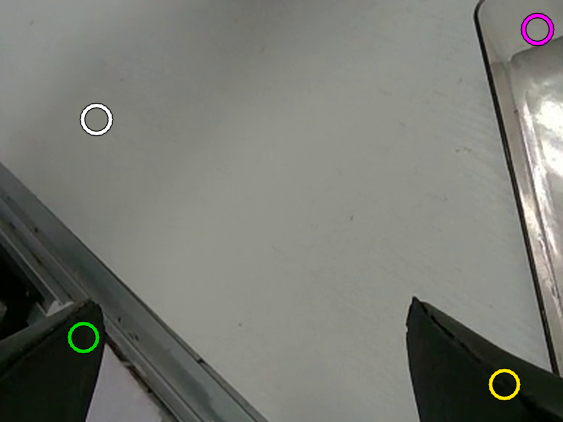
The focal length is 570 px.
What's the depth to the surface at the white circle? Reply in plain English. The surface at the white circle lies at roughly 19.5 inches from the camera.
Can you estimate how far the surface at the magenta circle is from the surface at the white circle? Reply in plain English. The distance separating the surface at the white circle and the surface at the magenta circle is roughly 13.8 inches.
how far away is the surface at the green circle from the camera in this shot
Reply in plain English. From the viewpoint of this photo, the surface at the green circle is 5.2 inches away.
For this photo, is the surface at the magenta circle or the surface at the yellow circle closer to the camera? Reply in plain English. Checking the surface at the magenta circle against the surface at the yellow circle, the one with less depth is the surface at the yellow circle.
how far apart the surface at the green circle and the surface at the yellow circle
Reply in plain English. The surface at the green circle and the surface at the yellow circle are 3.6 inches apart.
